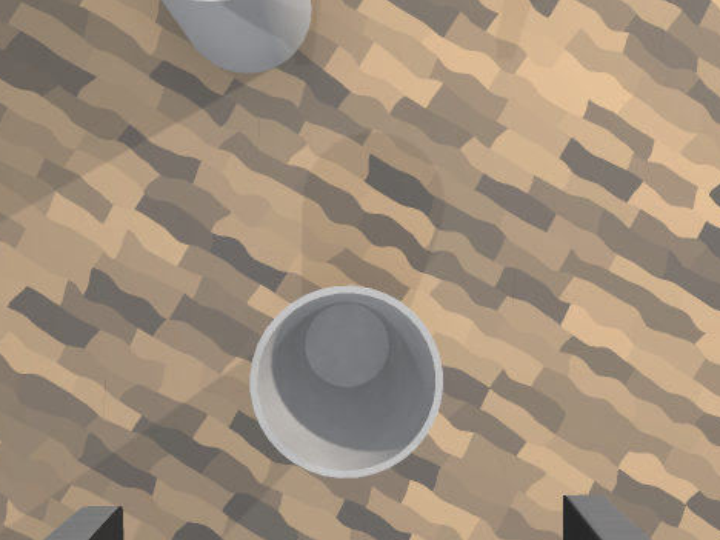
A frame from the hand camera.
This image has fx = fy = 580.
Can you tell how far the cup at pixel <346, 382> is from the camera? Reply in plain English.
The camera is 33.6 cm from the cup at pixel <346, 382>.
Given the point at <183, 11> and the point at <154, 437>, return the one closer to the camera. Reply in plain English.
The nearer one is the point at <183, 11>.
How far from the camera would you say the point at <114, 303> is? Reply in plain English.
Its depth is about 33.6 cm.
